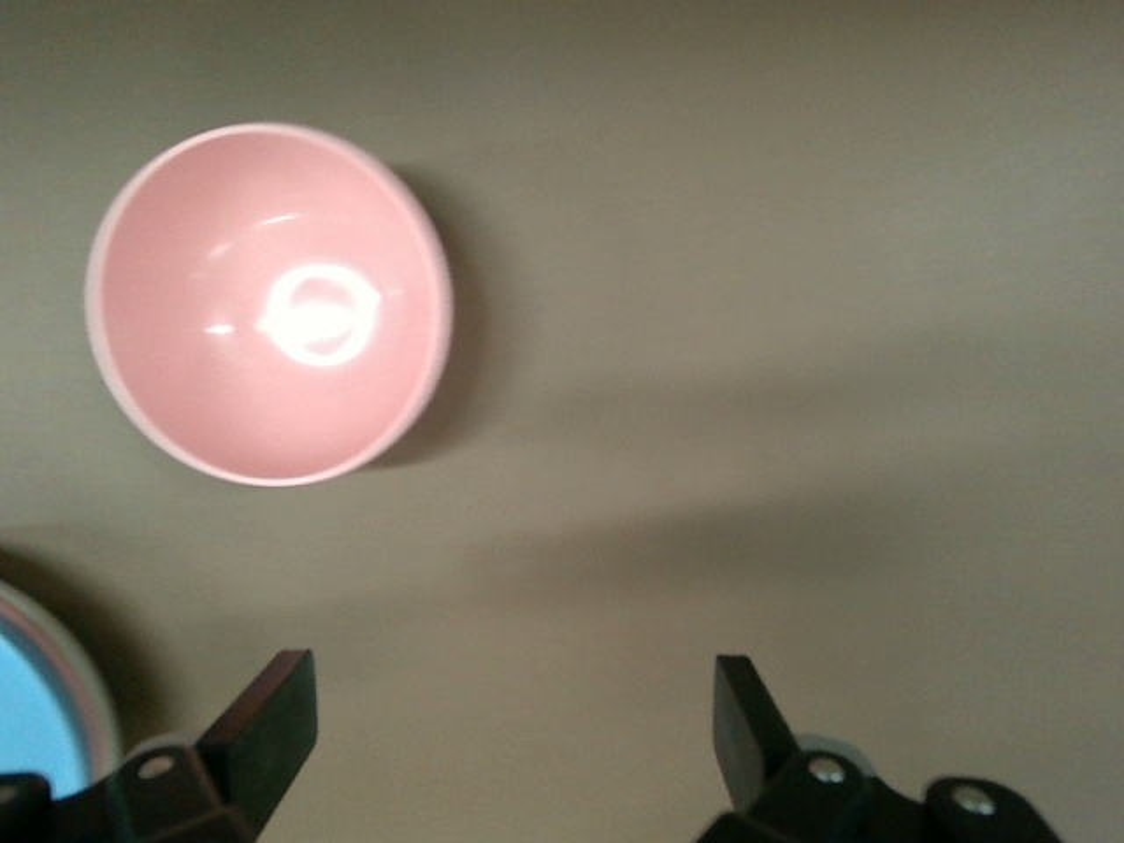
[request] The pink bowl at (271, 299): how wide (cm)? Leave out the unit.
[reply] 14.9
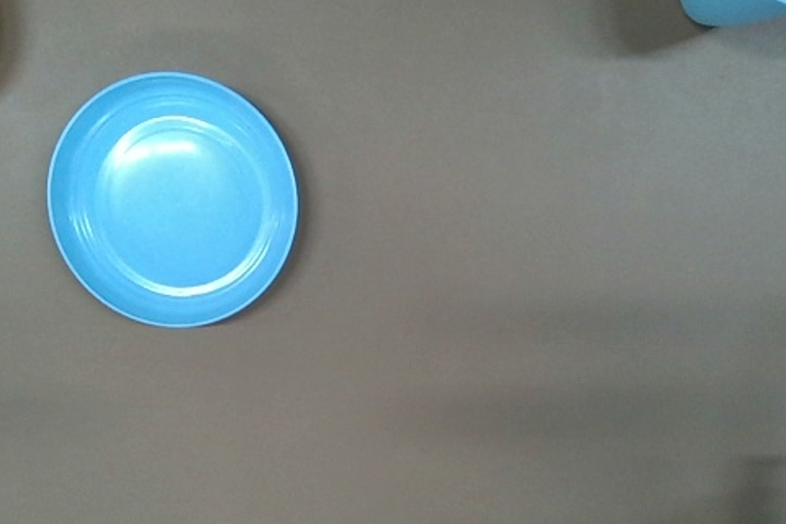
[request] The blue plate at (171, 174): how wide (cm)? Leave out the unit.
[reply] 20.0
